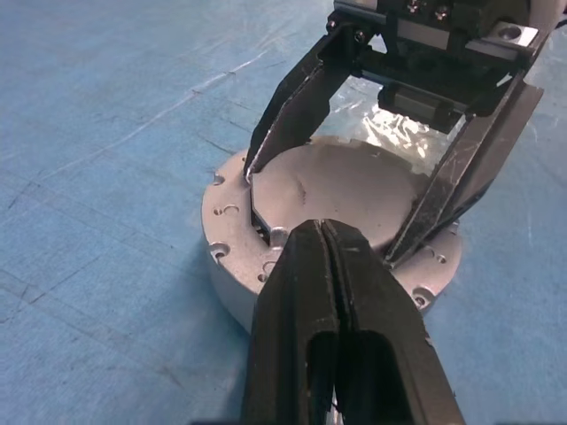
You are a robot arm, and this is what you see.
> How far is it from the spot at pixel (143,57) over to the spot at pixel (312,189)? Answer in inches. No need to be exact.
8
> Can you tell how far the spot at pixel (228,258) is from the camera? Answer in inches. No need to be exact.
4
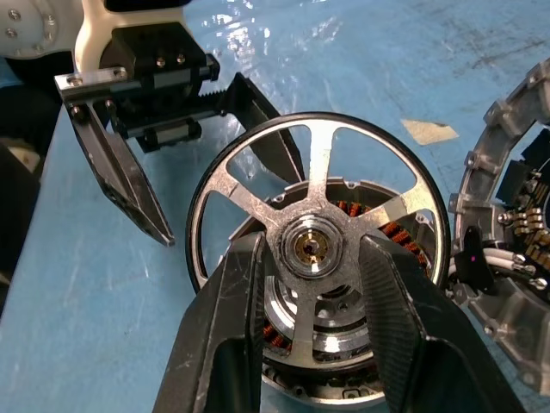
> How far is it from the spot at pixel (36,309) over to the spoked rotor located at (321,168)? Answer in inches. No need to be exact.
7
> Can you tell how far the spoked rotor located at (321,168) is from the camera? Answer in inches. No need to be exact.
4
